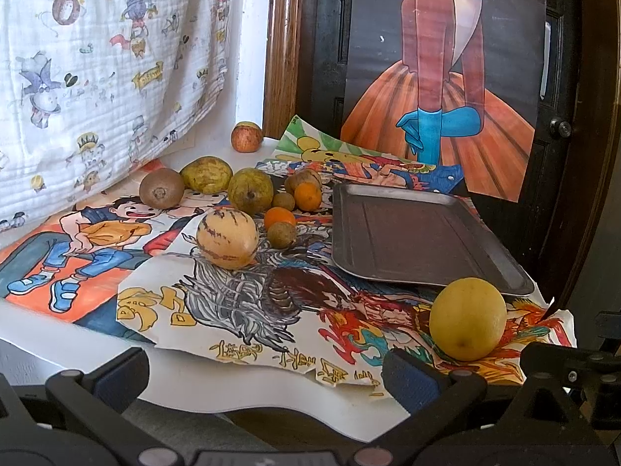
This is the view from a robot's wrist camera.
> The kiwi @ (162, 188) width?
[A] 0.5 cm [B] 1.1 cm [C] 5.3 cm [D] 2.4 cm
[C] 5.3 cm
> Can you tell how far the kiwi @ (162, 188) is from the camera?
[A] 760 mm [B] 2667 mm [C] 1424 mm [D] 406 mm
[D] 406 mm
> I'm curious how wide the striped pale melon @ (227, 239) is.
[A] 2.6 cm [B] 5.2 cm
[B] 5.2 cm
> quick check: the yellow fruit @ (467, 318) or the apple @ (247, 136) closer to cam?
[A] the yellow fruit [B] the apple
[A] the yellow fruit
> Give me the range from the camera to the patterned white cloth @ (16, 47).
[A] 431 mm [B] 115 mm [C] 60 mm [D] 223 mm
[D] 223 mm
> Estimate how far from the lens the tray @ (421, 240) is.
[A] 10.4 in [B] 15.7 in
[B] 15.7 in
